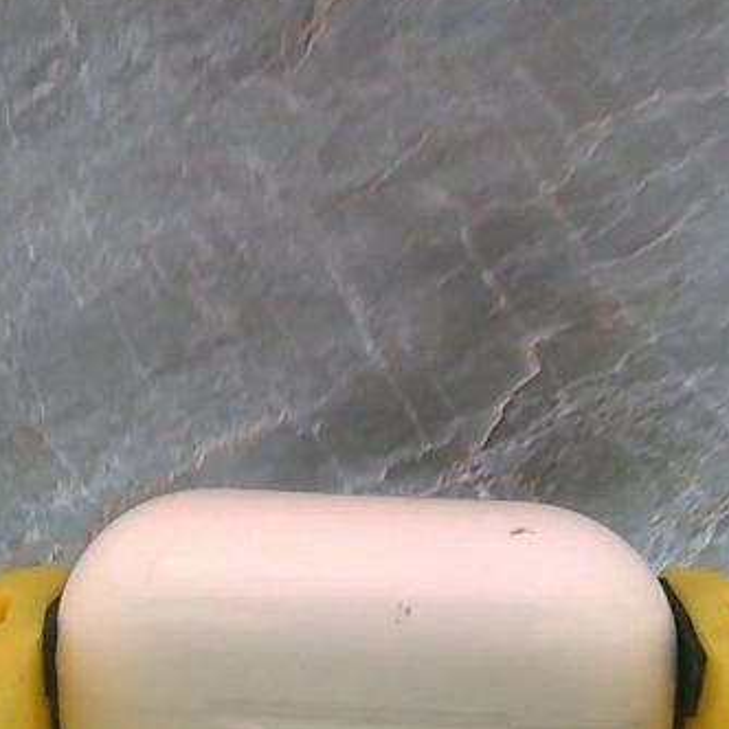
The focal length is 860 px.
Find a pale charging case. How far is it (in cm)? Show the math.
Position in the image: (282, 657)
Edges: (58, 658), (675, 658)
Apparent span = 675 - 58 = 617 px
Actual span ~ 5.6 cm
Distance from the camera = focal length * actual span / apparent span = 860 * 5.6 / 617 = 7.8 cm
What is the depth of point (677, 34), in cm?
12.9
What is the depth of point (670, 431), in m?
0.131
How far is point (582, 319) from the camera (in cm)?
13.3
